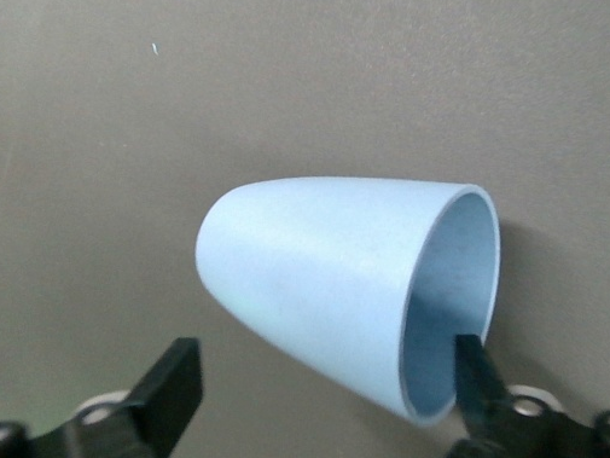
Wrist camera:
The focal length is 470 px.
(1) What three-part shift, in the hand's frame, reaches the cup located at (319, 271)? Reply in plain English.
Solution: 0.1 in left, 1.6 in up and 0.7 in back to reach the cup located at (319, 271).
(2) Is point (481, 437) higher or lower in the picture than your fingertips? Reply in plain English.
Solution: In the picture, point (481, 437) appears lower than the fingertips.
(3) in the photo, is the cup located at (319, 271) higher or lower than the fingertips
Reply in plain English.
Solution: In the photo, the cup located at (319, 271) appears higher than the fingertips.
